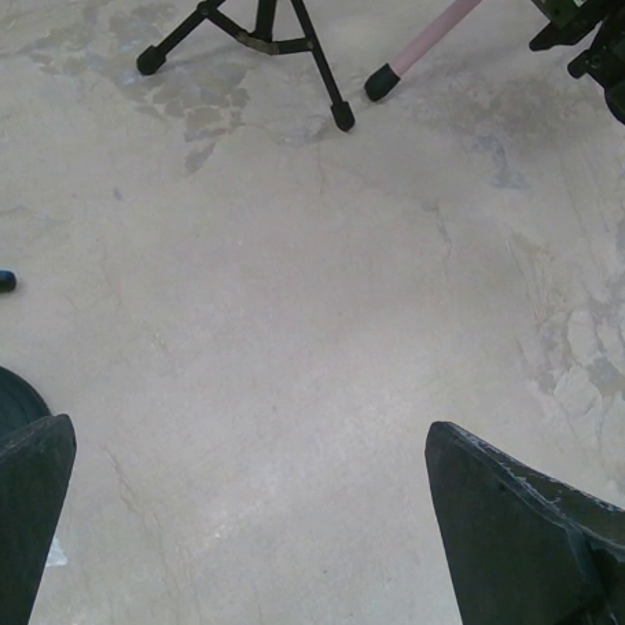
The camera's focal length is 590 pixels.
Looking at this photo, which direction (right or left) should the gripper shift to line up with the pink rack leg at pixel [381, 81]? right
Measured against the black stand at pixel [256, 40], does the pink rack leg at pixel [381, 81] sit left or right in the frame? right
